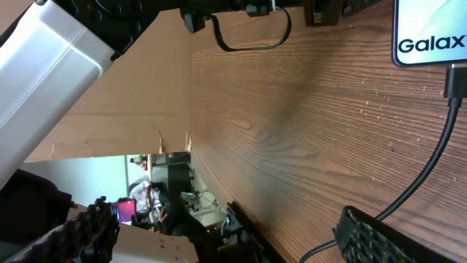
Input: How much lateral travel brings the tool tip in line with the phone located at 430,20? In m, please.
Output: 0.158 m to the right
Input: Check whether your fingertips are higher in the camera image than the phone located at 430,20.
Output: no
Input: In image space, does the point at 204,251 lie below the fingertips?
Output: yes
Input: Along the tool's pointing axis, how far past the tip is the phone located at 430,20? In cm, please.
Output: 13.6 cm
